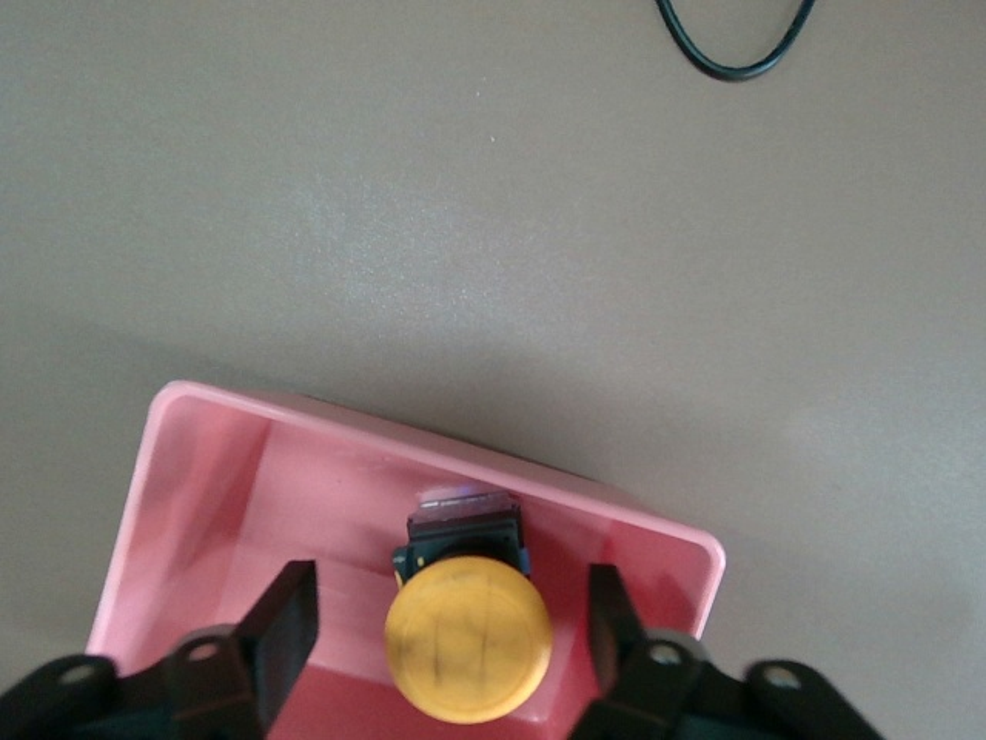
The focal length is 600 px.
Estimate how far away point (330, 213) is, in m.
0.21
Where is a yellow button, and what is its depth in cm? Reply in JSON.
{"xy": [467, 631], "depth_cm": 13.4}
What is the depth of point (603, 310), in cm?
21.3
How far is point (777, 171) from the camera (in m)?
0.21
